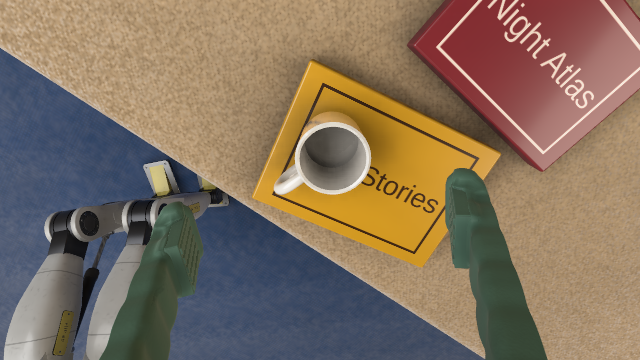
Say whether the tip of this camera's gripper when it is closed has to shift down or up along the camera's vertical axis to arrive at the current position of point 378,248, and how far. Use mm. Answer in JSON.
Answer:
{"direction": "down", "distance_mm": 63}

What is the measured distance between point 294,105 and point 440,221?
20.7 centimetres

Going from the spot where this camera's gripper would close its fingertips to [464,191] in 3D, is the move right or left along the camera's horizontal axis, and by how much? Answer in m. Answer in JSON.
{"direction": "right", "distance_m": 0.063}

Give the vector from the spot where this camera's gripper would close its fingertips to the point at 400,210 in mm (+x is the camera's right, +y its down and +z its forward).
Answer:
(90, 17, 206)

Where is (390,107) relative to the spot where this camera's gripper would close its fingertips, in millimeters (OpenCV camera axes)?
(70, -89, 163)

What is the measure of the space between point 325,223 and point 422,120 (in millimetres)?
152

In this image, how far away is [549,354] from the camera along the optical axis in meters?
0.509

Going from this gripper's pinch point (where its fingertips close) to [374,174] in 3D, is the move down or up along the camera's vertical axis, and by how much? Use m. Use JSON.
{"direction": "up", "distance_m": 0.023}

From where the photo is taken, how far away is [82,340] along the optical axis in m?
1.744

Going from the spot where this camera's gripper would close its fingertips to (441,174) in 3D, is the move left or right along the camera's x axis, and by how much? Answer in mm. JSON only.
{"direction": "right", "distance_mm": 130}

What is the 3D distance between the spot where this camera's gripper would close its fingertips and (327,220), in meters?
0.214

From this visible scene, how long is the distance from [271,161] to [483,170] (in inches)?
8.83

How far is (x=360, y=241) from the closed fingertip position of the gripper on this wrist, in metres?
0.233

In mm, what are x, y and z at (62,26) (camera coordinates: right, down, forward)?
(-260, -155, 346)

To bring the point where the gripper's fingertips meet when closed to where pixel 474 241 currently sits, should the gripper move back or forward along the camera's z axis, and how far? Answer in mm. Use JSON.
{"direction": "back", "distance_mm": 56}

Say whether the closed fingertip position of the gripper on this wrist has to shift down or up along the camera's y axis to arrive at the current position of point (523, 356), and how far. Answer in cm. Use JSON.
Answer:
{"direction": "down", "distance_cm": 2.3}

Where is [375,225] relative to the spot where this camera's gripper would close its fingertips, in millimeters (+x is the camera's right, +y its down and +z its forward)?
(63, 35, 213)

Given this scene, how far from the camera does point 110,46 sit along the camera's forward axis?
35.3cm

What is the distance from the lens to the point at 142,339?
0.328 ft

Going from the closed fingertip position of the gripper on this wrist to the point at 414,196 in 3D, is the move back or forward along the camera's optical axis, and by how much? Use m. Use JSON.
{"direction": "forward", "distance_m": 0.199}
